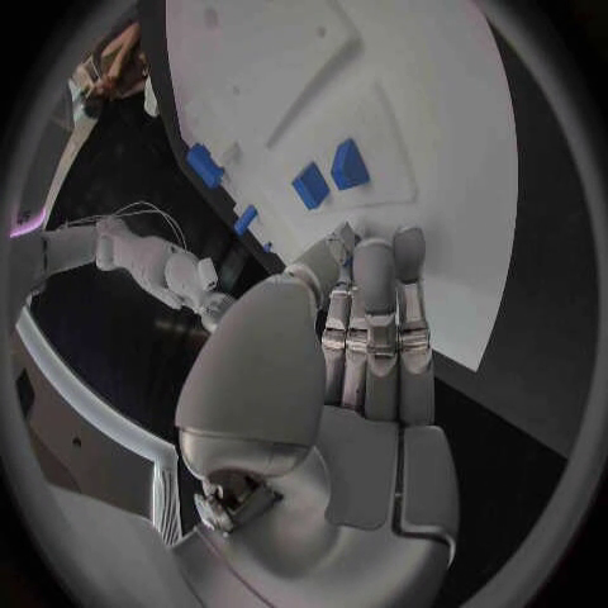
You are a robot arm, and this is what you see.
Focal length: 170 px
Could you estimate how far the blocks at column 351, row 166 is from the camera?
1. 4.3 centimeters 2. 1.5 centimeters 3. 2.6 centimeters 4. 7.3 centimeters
4
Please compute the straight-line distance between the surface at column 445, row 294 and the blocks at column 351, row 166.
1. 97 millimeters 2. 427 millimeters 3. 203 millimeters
1
